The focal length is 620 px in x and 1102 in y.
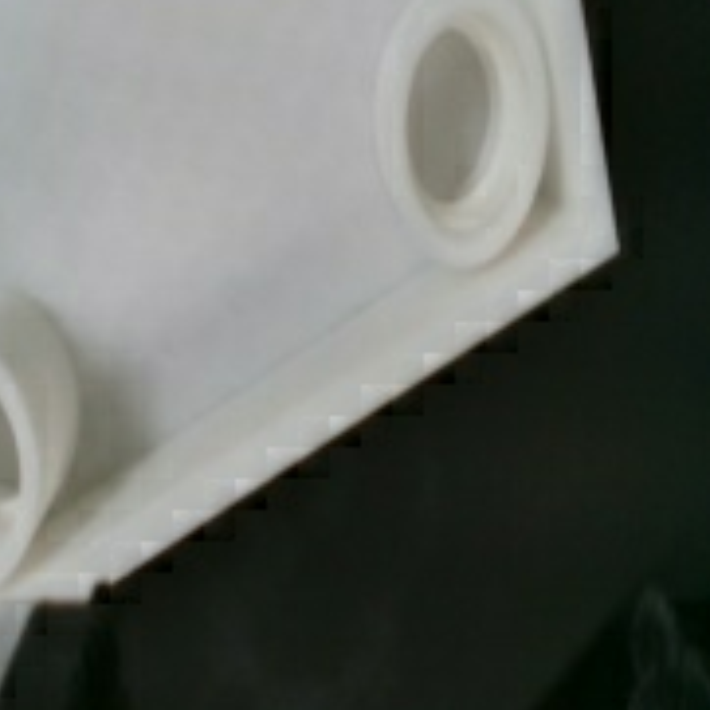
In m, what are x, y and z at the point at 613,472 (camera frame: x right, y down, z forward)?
(0.071, 0.018, 0.174)

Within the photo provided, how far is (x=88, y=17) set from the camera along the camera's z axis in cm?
14.9

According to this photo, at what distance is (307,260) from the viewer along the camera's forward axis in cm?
15.9

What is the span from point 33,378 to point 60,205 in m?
0.026

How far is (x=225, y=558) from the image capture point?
0.557 feet

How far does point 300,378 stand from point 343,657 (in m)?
0.048

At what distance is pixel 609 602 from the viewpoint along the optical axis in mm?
180

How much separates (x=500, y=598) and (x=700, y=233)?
0.250ft

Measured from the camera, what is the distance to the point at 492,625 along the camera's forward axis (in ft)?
0.587

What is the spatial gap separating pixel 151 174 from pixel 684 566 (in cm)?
15.9

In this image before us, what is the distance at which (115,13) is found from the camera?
0.150 m

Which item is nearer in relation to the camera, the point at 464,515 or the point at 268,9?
the point at 268,9

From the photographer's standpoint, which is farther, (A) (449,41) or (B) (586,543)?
(B) (586,543)

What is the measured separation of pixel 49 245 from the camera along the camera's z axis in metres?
0.157

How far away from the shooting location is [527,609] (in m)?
0.179

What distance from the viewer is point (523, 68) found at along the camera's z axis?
15.3 centimetres

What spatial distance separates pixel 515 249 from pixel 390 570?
0.060 m

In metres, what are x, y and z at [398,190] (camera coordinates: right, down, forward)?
(0.011, -0.023, 0.154)

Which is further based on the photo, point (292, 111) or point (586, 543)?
point (586, 543)

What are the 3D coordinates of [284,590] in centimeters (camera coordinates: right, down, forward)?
(-2.0, 3.7, 17.2)

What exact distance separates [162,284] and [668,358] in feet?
0.442
